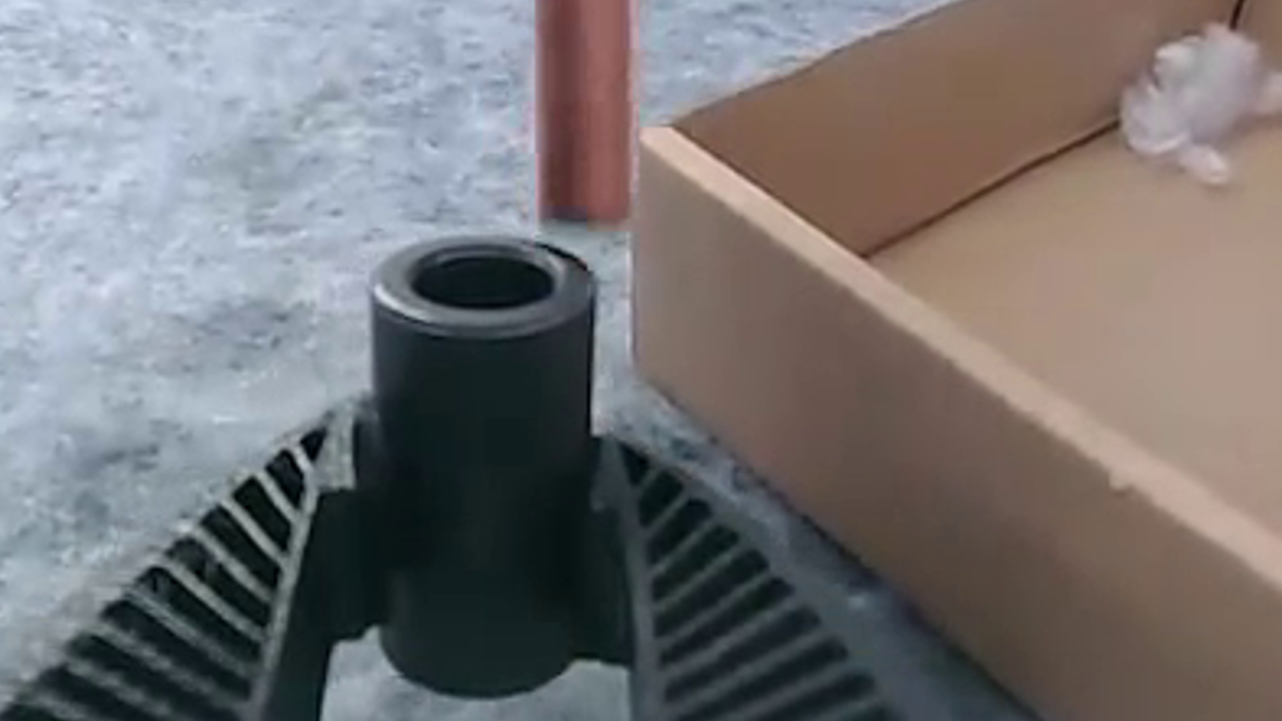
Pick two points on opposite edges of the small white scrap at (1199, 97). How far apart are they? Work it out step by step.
Physical size ≈ 1.9 cm
Edges: (1156, 58), (1238, 133)
Apparent size = √((1238 - 1156)² + (133 - 58)²) = 111 px
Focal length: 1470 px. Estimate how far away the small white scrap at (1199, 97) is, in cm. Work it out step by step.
Depth = focal length × physical size / apparent size = 1470 × 1.9 / 111 = 25.2 cm
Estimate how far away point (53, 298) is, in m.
0.217
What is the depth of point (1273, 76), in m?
0.256
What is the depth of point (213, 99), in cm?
26.9
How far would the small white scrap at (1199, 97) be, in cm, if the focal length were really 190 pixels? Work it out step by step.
Depth = focal length × physical size / apparent size = 190 × 1.9 / 111 = 3.3 cm
